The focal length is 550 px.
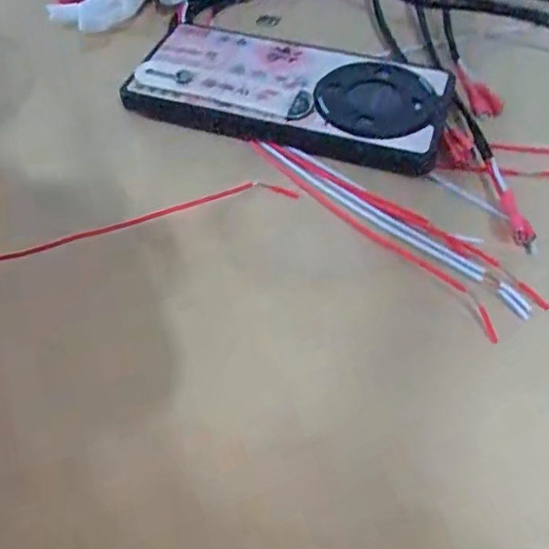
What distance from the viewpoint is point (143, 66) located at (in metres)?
0.291

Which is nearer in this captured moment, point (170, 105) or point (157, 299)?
point (157, 299)

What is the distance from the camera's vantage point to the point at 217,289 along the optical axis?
0.228 meters

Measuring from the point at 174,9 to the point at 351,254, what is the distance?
23.3cm

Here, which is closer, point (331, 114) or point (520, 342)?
point (520, 342)

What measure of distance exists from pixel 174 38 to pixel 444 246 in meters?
0.195

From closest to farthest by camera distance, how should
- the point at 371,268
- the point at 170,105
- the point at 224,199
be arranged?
the point at 371,268 < the point at 224,199 < the point at 170,105

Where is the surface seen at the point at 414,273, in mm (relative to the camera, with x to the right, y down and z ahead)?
(58, -1, 228)

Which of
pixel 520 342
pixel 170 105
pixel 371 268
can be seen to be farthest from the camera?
pixel 170 105

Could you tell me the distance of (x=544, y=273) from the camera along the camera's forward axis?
230mm

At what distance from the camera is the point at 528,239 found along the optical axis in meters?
0.236

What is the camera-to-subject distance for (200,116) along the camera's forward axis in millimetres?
283

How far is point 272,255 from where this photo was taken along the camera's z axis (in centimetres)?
23.6

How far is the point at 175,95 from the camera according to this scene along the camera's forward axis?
28.0cm

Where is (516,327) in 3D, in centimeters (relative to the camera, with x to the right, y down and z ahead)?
(9.3, 2.1, 21.4)

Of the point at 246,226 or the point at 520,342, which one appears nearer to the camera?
the point at 520,342

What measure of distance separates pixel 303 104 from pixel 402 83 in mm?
55

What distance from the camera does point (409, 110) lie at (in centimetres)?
27.2

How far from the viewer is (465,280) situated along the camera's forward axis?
0.226 meters

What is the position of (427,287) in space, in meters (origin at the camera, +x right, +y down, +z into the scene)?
(0.062, 0.005, 0.223)

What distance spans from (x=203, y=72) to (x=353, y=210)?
0.374ft

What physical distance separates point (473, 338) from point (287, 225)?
3.60 inches
